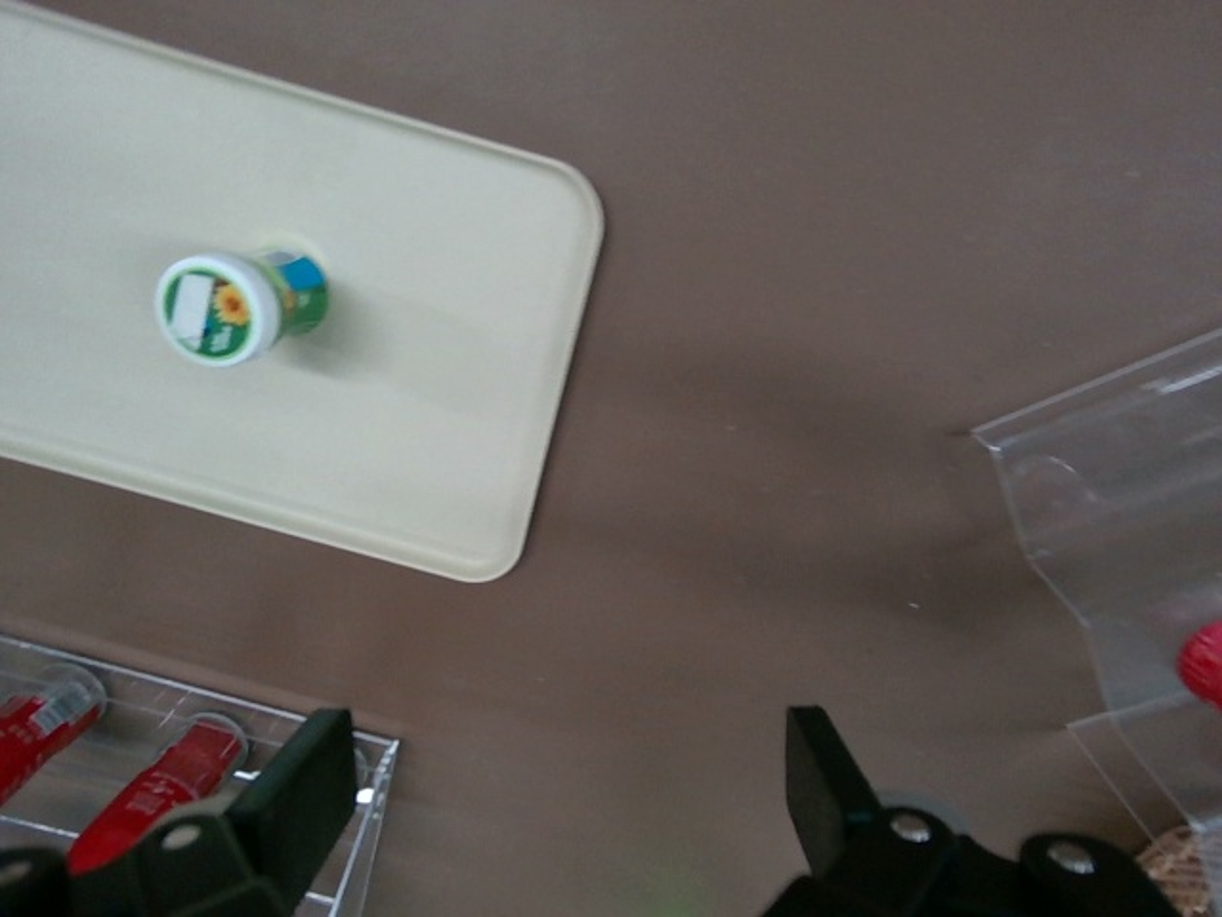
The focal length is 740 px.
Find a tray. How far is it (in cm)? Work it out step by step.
Position in the image: (442, 461)
Endpoints: (198, 508), (311, 91)
Apparent size = √((311 - 198)² + (508 - 91)²) = 432 px
Actual size ≈ 27.3 cm
Depth = focal length · actual size / apparent size = 740 · 27.3 / 432 = 46.8 cm
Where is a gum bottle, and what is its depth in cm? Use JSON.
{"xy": [239, 308], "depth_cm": 35.4}
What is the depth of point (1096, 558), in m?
0.468
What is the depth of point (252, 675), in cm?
53.6
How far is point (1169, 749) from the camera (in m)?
0.514
